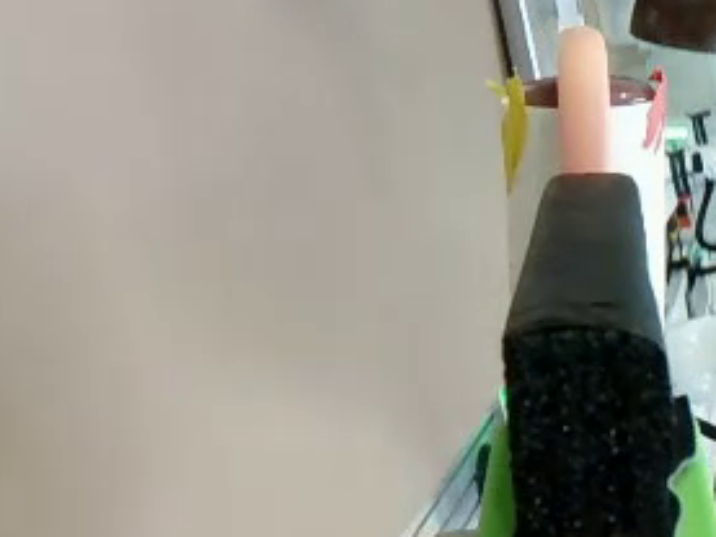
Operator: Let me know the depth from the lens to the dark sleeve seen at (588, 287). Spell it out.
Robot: one hundred twenty millimetres
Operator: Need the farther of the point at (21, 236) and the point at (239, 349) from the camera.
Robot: the point at (239, 349)
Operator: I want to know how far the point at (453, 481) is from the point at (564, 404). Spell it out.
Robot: five hundred twenty-eight millimetres
